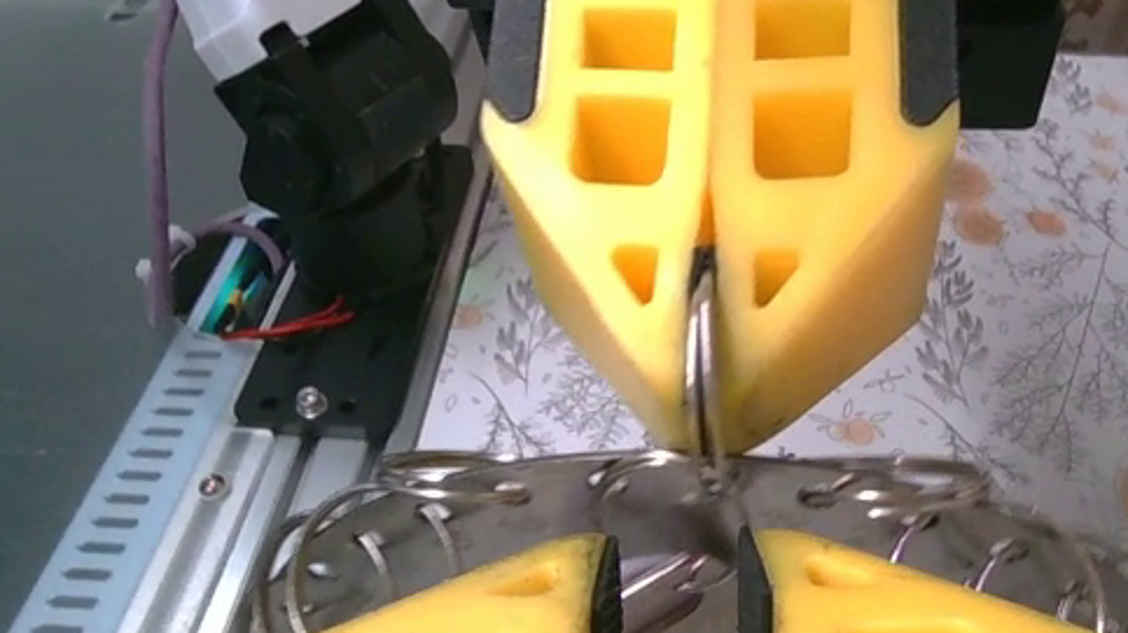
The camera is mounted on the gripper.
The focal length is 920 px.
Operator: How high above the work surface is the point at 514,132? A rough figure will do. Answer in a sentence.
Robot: Measured up from the work surface, the point at 514,132 is at 28 centimeters.
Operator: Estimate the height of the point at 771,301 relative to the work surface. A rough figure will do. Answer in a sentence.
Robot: The point at 771,301 is 27 centimeters above the work surface.
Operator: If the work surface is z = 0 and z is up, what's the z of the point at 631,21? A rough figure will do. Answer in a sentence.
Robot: Measured up from the work surface, the point at 631,21 is at 29 centimeters.
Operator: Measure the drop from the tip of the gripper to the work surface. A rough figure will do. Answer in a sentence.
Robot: To bring its tips level with the work surface, the hand must descend 25 centimeters.
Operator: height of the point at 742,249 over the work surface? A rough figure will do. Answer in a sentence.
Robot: Relative to the work surface, the height of the point at 742,249 is 28 centimeters.
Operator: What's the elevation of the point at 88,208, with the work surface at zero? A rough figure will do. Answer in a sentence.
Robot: Measured up from the work surface, the point at 88,208 is at 0 centimeters.
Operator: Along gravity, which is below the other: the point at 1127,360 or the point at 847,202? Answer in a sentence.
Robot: The one that's lower is the point at 1127,360.
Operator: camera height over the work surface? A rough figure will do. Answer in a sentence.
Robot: The camera is 34 centimeters above the work surface.
